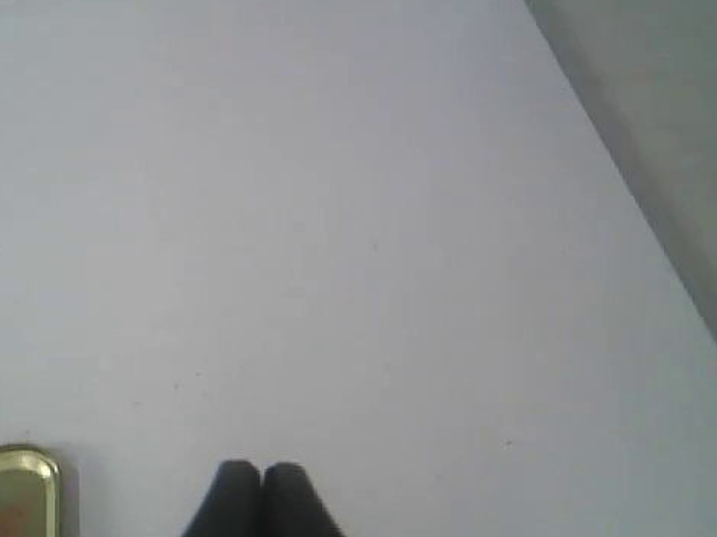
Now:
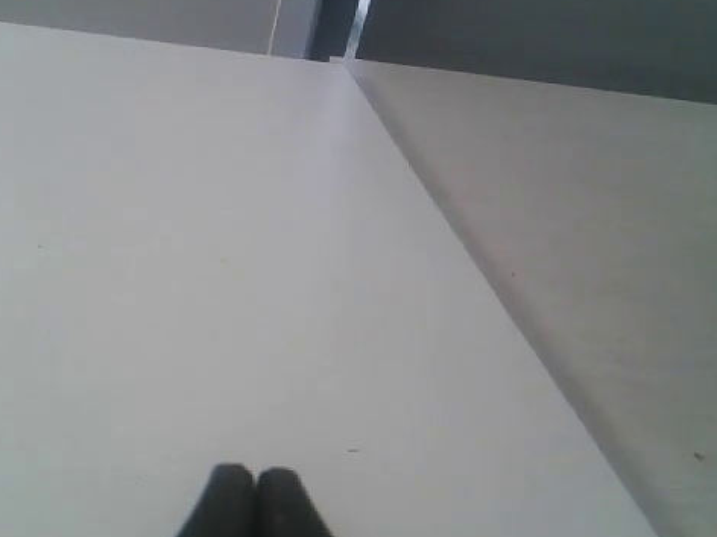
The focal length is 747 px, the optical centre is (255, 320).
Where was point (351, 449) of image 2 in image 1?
[510, 437]
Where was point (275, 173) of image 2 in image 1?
[414, 109]
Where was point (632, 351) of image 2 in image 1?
out of view
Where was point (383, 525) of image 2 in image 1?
[542, 510]
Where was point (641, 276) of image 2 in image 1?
out of view
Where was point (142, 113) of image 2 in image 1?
[273, 59]
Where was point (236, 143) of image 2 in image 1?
[370, 76]
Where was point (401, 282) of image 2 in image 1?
[552, 230]
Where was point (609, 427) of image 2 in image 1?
out of view
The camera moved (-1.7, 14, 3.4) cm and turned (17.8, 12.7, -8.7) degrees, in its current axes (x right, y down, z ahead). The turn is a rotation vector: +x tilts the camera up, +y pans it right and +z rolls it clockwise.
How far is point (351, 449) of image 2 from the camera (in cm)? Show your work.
Same point in image 1: (510, 437)
Lens distortion: small
Corrected for the turn = (510, 437) rotated by (-17.8, -12.7, 8.7) degrees = (313, 712)
Parallax in y = 712 - 449 = 263 px
Pixels from centre = 712 - 320 = 392 px
Depth = (focal length · move down - pixels from centre · move ahead) / parallax = (747 · 14 - 392 · 3.4) / 263 = (10458 - 1332.8) / 263 = 9125.2 / 263 = 34.7 cm
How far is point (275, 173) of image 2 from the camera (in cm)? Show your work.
Same point in image 1: (414, 109)
Lens distortion: small
Corrected for the turn = (414, 109) rotated by (-17.8, -12.7, 8.7) degrees = (254, 361)
Parallax in y = 361 - 173 = 188 px
Pixels from centre = 361 - 320 = 41 px
Depth = (focal length · move down - pixels from centre · move ahead) / parallax = (747 · 14 - 41 · 3.4) / 188 = (10458 - 139.4) / 188 = 10318.6 / 188 = 54.9 cm
